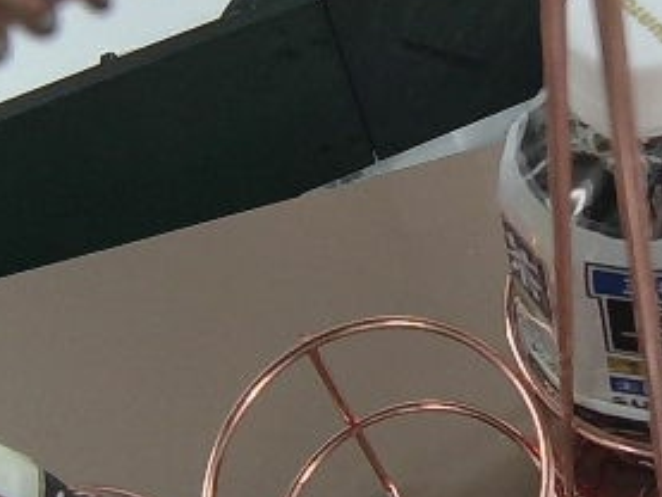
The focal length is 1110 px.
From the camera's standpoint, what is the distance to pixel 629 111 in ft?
0.460

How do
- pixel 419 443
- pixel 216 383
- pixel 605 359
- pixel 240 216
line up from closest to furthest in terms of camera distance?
pixel 605 359 → pixel 419 443 → pixel 216 383 → pixel 240 216

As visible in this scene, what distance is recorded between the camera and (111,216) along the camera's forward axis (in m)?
0.526

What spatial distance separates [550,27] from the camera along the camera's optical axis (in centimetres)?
16.5

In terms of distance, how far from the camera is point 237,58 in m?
0.477

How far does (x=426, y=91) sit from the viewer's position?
0.530 metres

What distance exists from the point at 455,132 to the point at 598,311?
1.092 feet

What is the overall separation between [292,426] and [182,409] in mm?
44

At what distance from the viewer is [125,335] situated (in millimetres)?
452

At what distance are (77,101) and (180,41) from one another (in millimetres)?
48

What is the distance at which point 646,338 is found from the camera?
0.634 feet

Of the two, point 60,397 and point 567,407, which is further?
point 60,397

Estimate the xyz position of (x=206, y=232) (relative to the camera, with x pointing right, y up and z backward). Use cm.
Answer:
(-5.0, 0.7, -46.9)

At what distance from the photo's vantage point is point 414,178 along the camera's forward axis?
46.0 cm

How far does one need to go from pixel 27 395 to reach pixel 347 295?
0.127 meters

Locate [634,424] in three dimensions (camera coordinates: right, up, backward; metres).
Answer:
(0.076, -0.045, -0.276)

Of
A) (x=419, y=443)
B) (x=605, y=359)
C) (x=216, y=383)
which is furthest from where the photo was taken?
(x=216, y=383)

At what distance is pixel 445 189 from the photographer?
45.3 cm

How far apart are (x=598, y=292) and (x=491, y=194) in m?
0.217

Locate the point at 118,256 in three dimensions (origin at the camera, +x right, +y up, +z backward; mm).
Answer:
(-86, -3, -473)

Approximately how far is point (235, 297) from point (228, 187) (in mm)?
100

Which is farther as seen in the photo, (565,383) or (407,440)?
(407,440)

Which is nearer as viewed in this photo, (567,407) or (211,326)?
(567,407)
